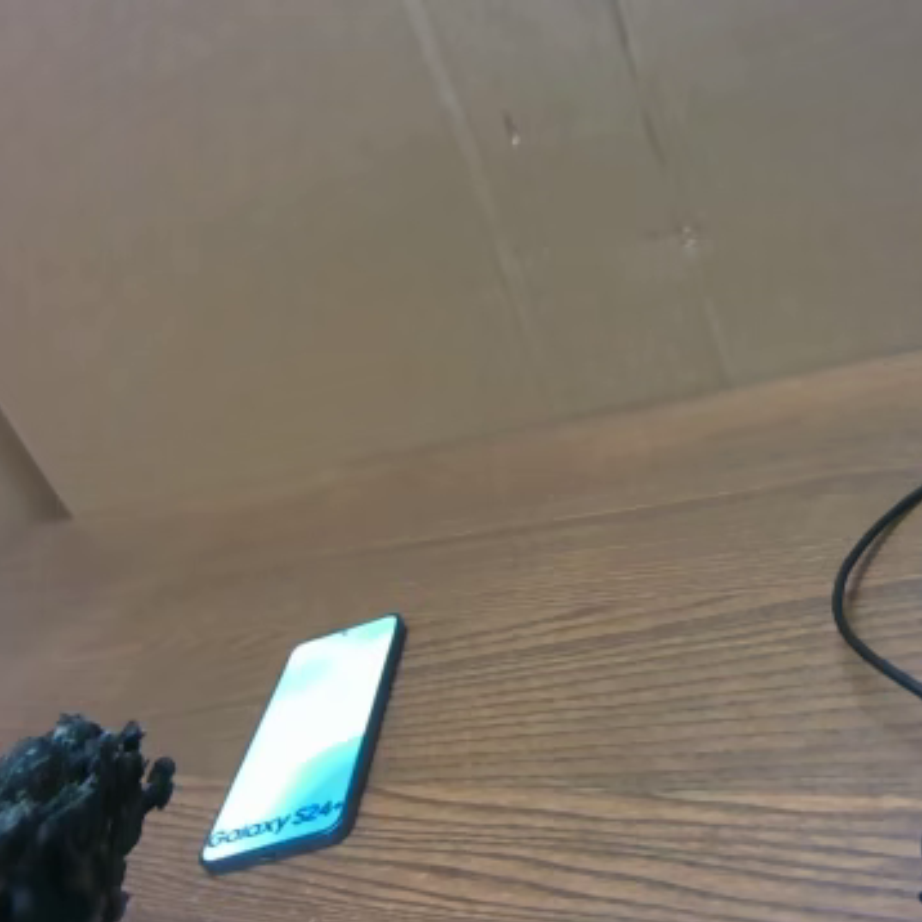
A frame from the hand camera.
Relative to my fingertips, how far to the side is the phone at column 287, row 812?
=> left: 12.1 cm
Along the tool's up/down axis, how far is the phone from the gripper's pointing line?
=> down: 23.6 cm
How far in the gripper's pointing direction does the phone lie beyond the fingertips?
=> 20.9 cm
